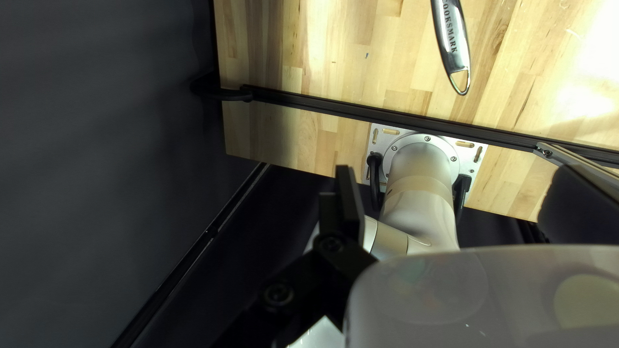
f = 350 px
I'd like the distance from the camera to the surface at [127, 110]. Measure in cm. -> 52.4 centimetres.
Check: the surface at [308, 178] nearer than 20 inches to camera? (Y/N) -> N.
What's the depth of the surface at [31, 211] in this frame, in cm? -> 41.1 centimetres.
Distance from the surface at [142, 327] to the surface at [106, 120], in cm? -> 41.0 centimetres.
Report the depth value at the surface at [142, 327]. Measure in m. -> 0.662 metres.
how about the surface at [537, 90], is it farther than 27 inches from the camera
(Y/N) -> N.
